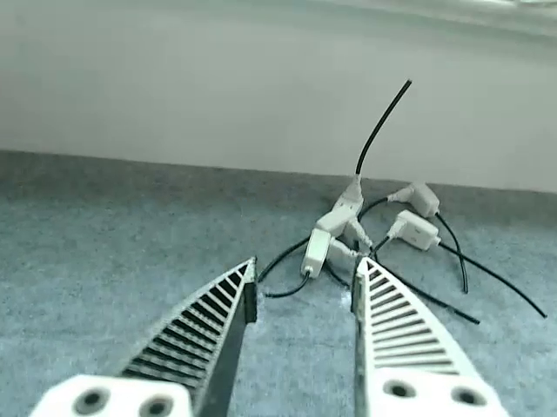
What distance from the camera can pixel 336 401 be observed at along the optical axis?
0.295 meters

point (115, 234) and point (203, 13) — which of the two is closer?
point (115, 234)

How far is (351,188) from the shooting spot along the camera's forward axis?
0.485m

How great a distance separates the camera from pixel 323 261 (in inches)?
16.10

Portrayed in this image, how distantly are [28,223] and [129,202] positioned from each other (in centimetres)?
9.9

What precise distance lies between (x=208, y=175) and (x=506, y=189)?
0.436 metres

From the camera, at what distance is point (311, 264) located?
1.255 feet

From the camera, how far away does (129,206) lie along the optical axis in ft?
1.443

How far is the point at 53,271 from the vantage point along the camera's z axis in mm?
356

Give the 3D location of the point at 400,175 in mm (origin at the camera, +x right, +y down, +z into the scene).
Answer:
(186, -52, 598)

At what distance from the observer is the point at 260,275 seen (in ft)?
1.239

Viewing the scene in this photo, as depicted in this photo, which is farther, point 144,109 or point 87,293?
point 144,109

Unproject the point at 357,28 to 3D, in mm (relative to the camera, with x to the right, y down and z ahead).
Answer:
(92, -211, 461)

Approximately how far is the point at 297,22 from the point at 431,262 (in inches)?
12.25

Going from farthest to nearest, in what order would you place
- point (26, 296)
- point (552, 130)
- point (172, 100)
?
point (552, 130)
point (172, 100)
point (26, 296)

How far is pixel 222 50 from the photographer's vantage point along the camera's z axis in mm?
469

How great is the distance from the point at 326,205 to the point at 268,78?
175mm
